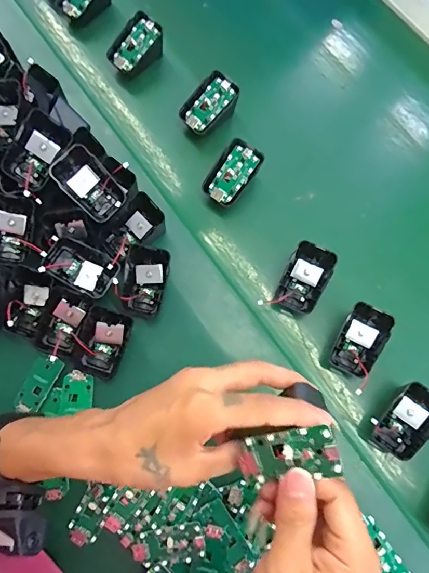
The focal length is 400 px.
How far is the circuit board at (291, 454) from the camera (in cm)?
24.8
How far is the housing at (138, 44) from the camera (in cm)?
49.0
